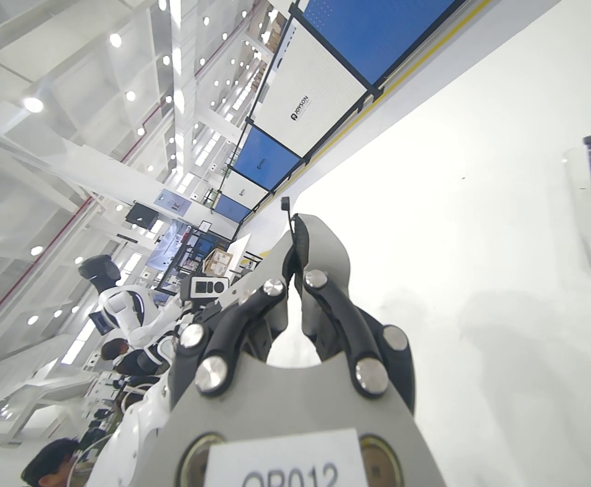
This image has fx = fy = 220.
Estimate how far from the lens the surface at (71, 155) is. around 403.3cm
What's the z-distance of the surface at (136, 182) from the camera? around 450.9cm
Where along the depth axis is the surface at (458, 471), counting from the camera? around 14.4cm
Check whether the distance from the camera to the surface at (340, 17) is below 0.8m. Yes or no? no
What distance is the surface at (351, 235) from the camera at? around 38.9cm
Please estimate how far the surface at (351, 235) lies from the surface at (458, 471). around 29.5cm
